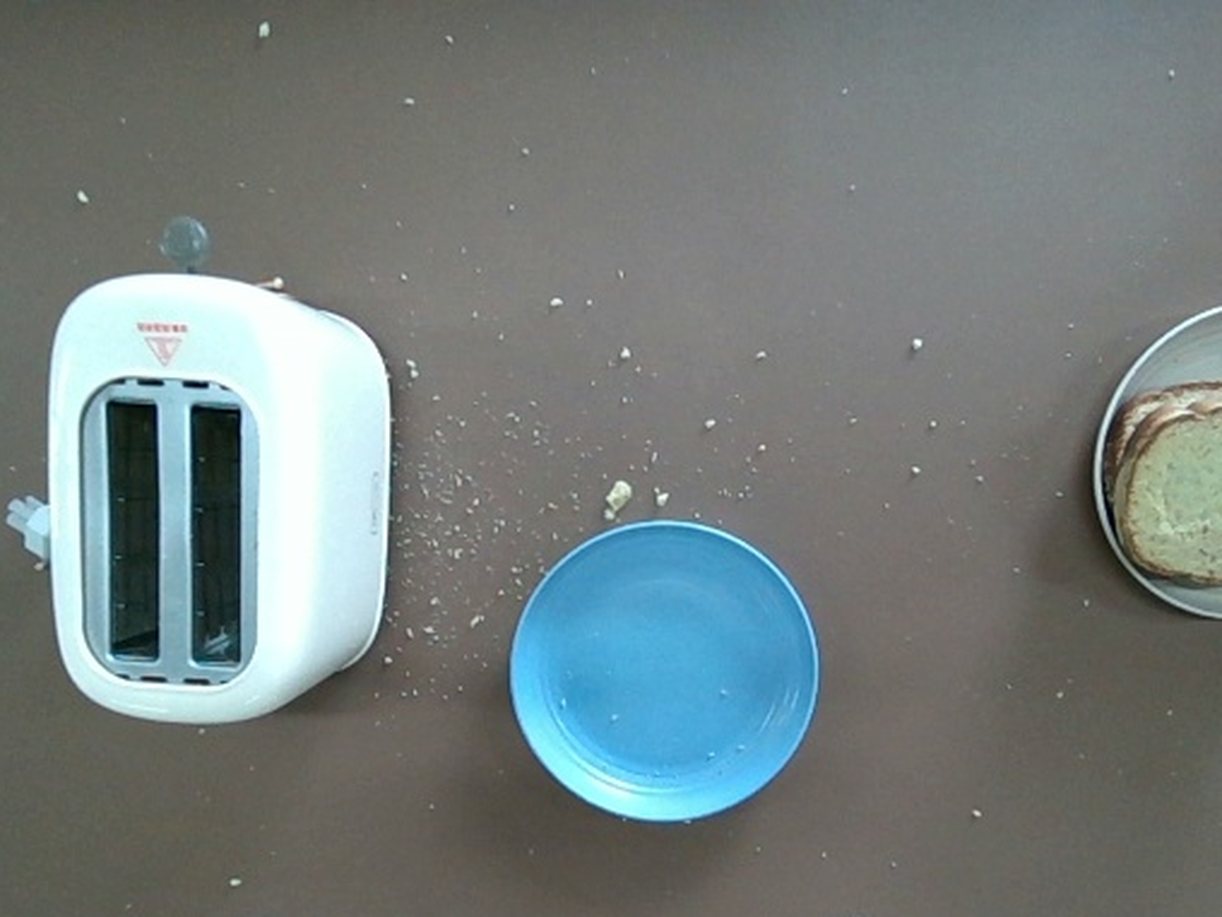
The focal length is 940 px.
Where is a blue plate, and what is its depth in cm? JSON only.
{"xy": [665, 670], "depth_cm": 61.9}
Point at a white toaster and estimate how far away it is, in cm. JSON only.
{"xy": [220, 530], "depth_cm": 47.1}
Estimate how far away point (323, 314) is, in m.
0.549
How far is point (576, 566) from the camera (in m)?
0.596
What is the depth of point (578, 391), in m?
0.598
